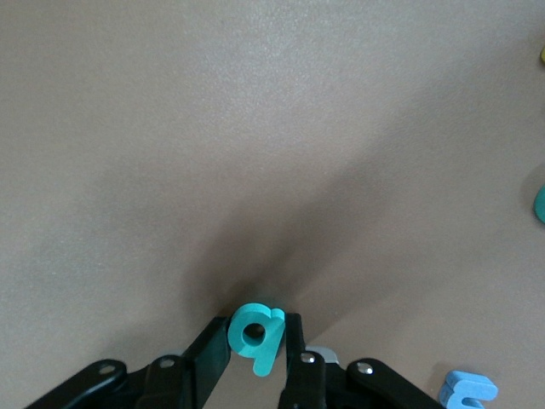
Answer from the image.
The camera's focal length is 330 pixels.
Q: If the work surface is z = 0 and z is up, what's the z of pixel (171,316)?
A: 0 mm
